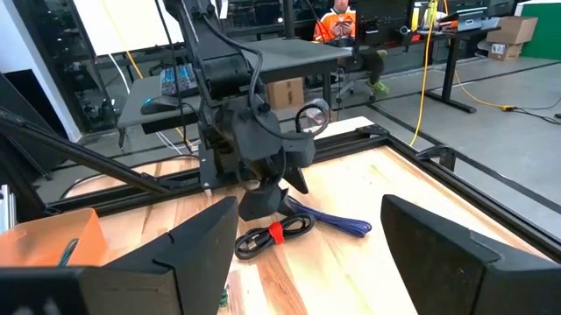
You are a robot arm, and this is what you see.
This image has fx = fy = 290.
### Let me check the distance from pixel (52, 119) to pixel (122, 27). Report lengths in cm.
128 cm

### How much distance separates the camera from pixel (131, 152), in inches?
107 in

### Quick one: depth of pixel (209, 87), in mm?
359 mm

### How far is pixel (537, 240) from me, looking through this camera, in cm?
38 cm

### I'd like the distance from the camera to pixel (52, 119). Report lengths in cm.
285 cm

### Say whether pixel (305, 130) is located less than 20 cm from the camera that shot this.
no

